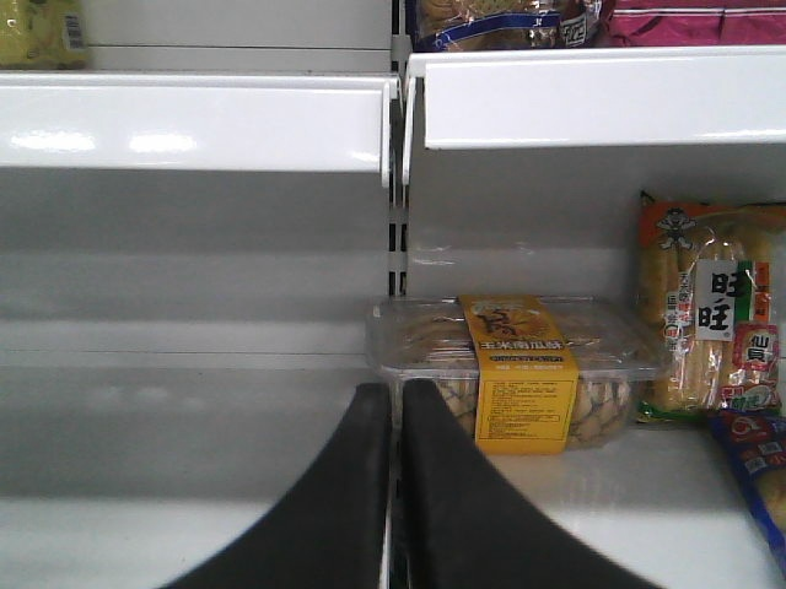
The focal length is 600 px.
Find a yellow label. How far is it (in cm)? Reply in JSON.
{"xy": [525, 358], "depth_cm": 46.3}
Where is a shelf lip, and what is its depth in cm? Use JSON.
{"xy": [64, 119], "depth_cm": 21.1}
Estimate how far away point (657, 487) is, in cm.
46.1
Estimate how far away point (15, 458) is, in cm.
50.1
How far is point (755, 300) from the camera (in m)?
0.528
